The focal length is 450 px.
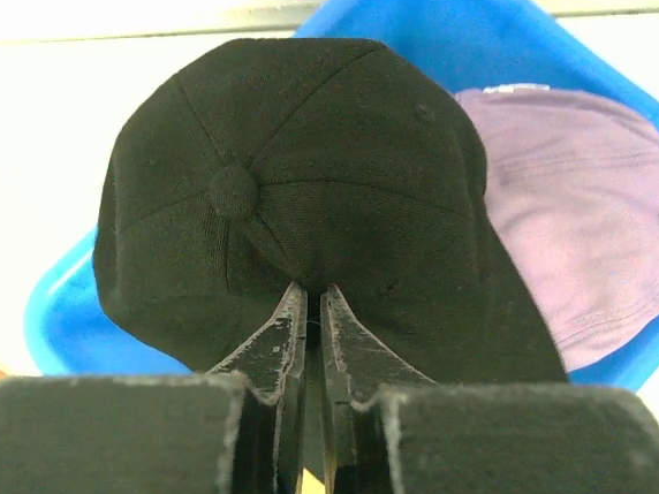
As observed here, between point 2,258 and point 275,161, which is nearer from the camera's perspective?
point 275,161

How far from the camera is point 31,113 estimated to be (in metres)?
0.431

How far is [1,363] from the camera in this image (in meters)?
0.395

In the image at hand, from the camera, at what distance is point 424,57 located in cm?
38.7

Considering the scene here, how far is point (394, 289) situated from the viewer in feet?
0.487

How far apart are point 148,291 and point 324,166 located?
0.076 meters

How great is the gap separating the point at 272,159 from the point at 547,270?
171 millimetres

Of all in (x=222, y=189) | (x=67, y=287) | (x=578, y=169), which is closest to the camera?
(x=222, y=189)

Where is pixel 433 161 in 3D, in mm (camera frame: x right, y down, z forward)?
(36, -29, 155)

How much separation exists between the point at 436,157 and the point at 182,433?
0.457 ft

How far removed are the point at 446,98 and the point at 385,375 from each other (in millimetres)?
126

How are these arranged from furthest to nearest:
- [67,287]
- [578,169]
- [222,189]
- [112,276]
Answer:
[67,287], [578,169], [112,276], [222,189]

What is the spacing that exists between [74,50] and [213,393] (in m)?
0.519

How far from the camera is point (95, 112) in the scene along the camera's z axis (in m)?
0.431

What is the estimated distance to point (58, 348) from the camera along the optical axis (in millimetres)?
279

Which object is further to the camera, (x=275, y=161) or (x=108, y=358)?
(x=108, y=358)

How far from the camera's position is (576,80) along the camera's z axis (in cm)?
29.9

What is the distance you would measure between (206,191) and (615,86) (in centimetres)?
27.6

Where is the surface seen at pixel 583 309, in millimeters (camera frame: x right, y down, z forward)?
(137, 33, 244)

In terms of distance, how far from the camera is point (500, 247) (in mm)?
174

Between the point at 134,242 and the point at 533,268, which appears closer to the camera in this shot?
the point at 134,242

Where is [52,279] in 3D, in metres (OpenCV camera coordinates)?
(-0.177, 0.021, 0.281)

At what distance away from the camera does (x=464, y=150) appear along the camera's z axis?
16.8 cm
